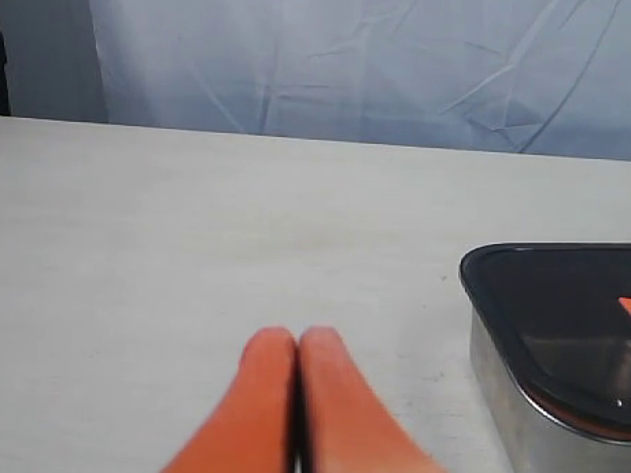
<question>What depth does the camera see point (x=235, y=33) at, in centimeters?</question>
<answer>71.8 centimeters</answer>
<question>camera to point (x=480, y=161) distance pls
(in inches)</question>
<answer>26.5 inches</answer>
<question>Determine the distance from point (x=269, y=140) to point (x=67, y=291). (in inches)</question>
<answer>11.7 inches</answer>
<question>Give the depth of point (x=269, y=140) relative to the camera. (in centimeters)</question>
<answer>68.8 centimeters</answer>
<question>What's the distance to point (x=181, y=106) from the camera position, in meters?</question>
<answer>0.768 meters</answer>
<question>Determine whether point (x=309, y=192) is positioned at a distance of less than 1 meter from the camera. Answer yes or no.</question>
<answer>yes</answer>
